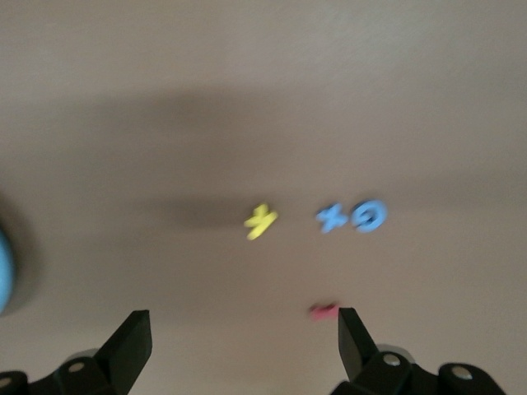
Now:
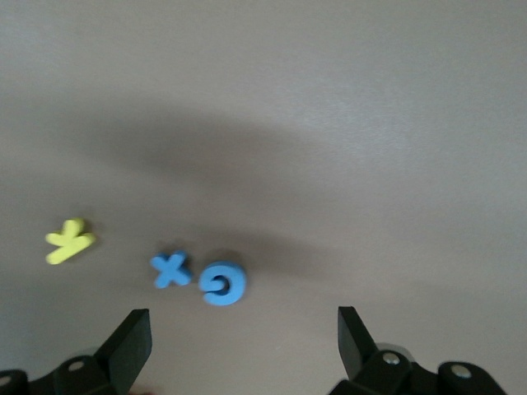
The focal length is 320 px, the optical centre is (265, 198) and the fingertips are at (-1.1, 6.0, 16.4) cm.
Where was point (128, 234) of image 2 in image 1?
[297, 203]
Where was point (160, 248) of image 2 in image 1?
[321, 204]
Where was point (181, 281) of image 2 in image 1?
[339, 224]
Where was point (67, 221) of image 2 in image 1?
[255, 208]
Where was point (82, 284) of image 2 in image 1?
[274, 246]
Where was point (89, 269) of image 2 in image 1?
[276, 235]
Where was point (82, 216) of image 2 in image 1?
[264, 200]
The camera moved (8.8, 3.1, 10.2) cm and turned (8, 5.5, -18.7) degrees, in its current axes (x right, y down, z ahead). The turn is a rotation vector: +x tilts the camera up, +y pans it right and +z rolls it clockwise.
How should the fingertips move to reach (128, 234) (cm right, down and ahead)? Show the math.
Match in image 1: (297, 203)
Lens distortion: small
Without the rotation = (297, 203) rotated by (-8, -5.5, 18.7) degrees = (256, 252)
Shift in x = 256 − 128 = 128 px
Pixels from centre = 256 − 265 = -9 px
Depth = (focal length × move right − pixels from centre × move ahead) ÷ shift = (320 × 8.8 − (-9) × 10.2) ÷ 128 = (2816 − (-91.8)) ÷ 128 = 2907.8 ÷ 128 = 22.7 cm
Right of the camera = (x − centre x) × depth ÷ focal length = (128 − 265) × 22.7 ÷ 320 = -9.7 cm
Down from the camera = (y − centre y) × depth ÷ focal length = (234 − 198) × 22.7 ÷ 320 = 2.6 cm
Offset = (right, down, depth) − fingertips = (-9.7, 2.6, 22.7) − (-1.1, 6.0, 16.4) = (-8.6, -3.4, 6.3) cm
Between the fingers? no
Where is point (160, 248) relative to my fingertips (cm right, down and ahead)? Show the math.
Match in image 1: (321, 204)
Lens distortion: small
Without the rotation = (321, 204) rotated by (-8, -5.5, 18.7) degrees = (279, 261)
Shift in x = 279 − 160 = 119 px
Pixels from centre = 279 − 265 = 14 px
Depth = (focal length × move right − pixels from centre × move ahead) ÷ shift = (320 × 8.8 − 14 × 10.2) ÷ 119 = (2816 − 142.8) ÷ 119 = 2673.2 ÷ 119 = 22.5 cm
Right of the camera = (x − centre x) × depth ÷ focal length = (160 − 265) × 22.5 ÷ 320 = -7.4 cm
Down from the camera = (y − centre y) × depth ÷ focal length = (248 − 198) × 22.5 ÷ 320 = 3.5 cm
Offset = (right, down, depth) − fingertips = (-7.4, 3.5, 22.5) − (-1.1, 6.0, 16.4) = (-6.3, -2.5, 6.1) cm
Between the fingers? no
